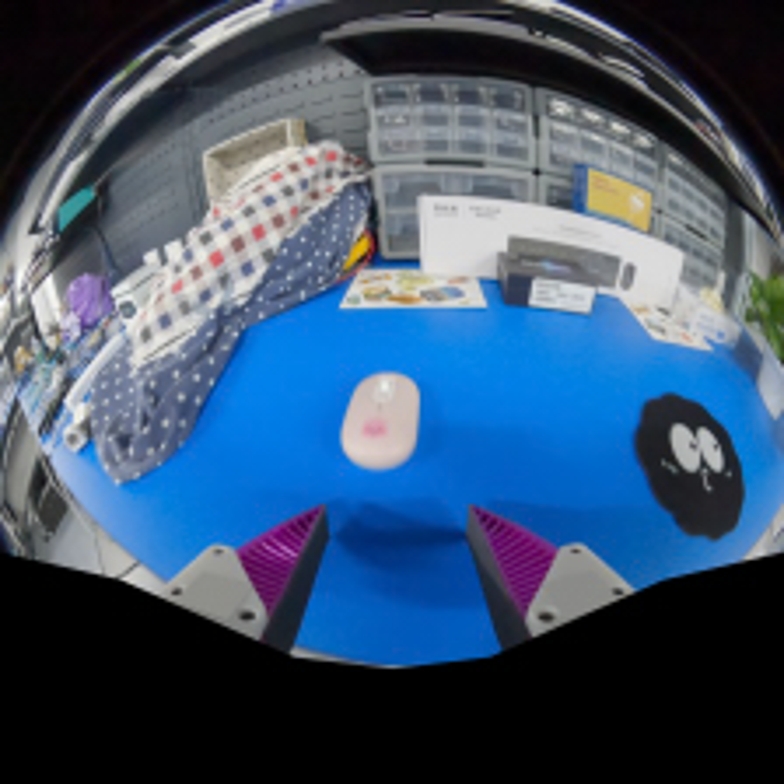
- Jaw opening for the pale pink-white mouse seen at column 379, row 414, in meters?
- 0.058 meters
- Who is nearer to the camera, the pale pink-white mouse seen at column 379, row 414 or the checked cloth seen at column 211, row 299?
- the pale pink-white mouse
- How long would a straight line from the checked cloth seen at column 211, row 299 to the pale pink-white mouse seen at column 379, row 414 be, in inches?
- 12.3 inches
